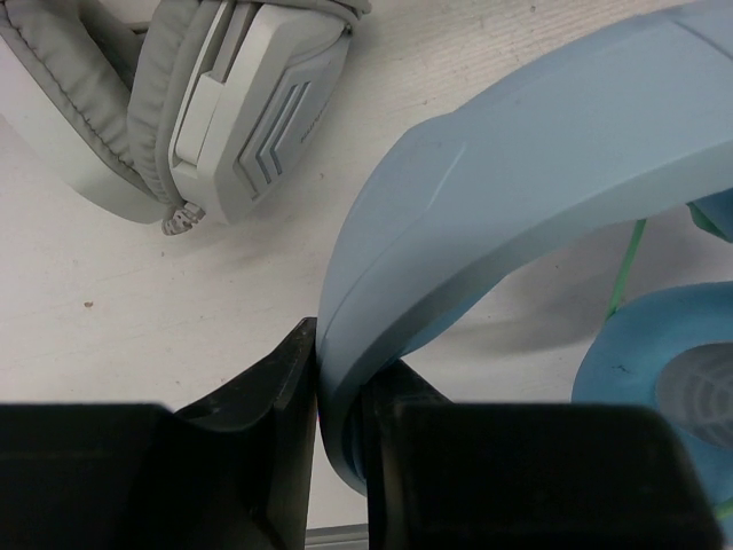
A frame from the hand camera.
**Question:** What's the range from the camera to the padded cup at [670, 379] in cm?
**Answer:** Around 16.8 centimetres.

**Question:** the spot at pixel [272, 319] or the spot at pixel [629, 162] nearer to camera
**Answer:** The spot at pixel [629, 162].

**Question:** I want to know how far the spot at pixel [282, 44] is from the camera. I need it in cm.
**Answer:** Around 15.4 centimetres.

**Question:** Compute the norm of the vector from the spot at pixel [629, 162] to the padded cup at [670, 379]. I need it in cm.
**Answer:** Around 14.1 centimetres.

**Question:** what is distance between the spot at pixel [162, 93] and the spot at pixel [282, 44]
I need it in cm.
**Answer:** Around 4.5 centimetres.

**Question:** How much distance separates the camera from the spot at pixel [580, 390] in cm?
**Answer:** Around 18.6 centimetres.

**Question:** For this image, determine the depth of the spot at pixel [162, 93]. I need it in cm.
**Answer:** Around 15.3 centimetres.

**Question:** How far away does the spot at pixel [590, 169] sit from the point where this was shot in cm?
**Answer:** Around 6.8 centimetres.

